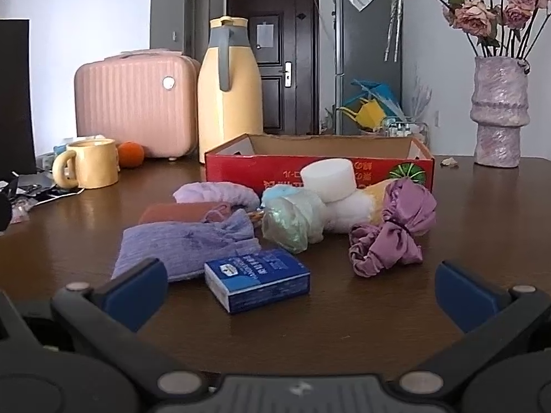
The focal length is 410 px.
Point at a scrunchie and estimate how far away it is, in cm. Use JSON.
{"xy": [410, 206], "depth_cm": 39.0}
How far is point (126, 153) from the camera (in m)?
0.820
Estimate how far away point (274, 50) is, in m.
5.054
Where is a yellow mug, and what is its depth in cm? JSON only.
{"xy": [91, 161], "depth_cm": 65.8}
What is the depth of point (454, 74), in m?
1.857
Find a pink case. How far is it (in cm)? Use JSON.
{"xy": [140, 97], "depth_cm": 87.0}
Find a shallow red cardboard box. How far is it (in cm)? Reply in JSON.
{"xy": [253, 161], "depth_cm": 58.1}
